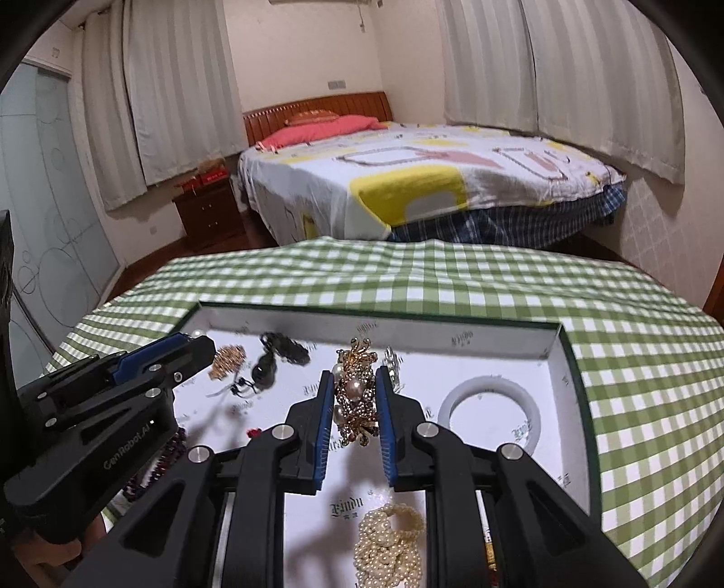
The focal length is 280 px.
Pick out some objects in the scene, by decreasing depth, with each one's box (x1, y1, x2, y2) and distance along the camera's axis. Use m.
brown wooden nightstand: [173, 179, 243, 250]; 1.750 m
red pillow: [256, 115, 387, 152]; 1.687 m
red pillow: [285, 109, 340, 126]; 1.685 m
bed: [239, 92, 626, 248]; 0.397 m
silver rhinestone jewelry: [382, 346, 401, 393]; 0.202 m
white bangle: [438, 376, 541, 455]; 0.165 m

